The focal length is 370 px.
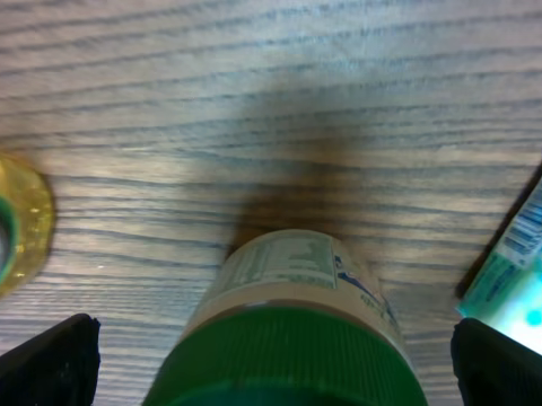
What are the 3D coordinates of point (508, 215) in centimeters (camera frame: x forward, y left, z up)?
(13.1, -8.8, -0.5)

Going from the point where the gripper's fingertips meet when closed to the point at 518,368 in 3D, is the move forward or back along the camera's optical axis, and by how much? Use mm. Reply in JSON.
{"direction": "back", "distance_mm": 27}

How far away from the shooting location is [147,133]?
13.8 centimetres

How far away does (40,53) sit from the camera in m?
0.135

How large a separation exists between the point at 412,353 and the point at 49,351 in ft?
0.424

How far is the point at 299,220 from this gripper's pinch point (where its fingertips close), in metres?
0.053

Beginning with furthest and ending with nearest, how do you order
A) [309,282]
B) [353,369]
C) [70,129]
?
[70,129]
[309,282]
[353,369]

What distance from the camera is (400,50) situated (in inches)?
4.82

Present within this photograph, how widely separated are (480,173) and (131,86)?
13.0 cm

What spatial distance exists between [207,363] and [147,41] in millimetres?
111

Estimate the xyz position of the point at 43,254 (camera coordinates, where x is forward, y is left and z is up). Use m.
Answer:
(0.149, 0.091, -0.021)

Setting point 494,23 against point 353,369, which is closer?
point 353,369

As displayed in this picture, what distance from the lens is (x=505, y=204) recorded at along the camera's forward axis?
130 mm

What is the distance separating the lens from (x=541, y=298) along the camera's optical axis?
0.358 ft

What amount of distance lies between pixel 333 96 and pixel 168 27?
6.3 cm

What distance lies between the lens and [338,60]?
12.5 cm

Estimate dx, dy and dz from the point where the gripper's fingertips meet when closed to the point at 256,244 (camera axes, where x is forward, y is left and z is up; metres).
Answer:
(0.033, 0.008, 0.020)

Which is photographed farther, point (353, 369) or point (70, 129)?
point (70, 129)

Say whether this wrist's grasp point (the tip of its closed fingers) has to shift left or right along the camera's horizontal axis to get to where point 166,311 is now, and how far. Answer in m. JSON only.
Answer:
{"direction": "left", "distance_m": 0.047}

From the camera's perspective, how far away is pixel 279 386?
0.061m

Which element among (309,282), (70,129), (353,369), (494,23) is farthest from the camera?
(70,129)

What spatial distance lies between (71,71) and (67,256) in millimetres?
73

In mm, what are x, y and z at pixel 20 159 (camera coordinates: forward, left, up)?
(145, 97, 17)

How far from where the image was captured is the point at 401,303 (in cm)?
14.3

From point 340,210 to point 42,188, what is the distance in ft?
0.377

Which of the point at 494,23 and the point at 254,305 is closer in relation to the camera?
the point at 254,305

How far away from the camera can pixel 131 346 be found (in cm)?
15.9
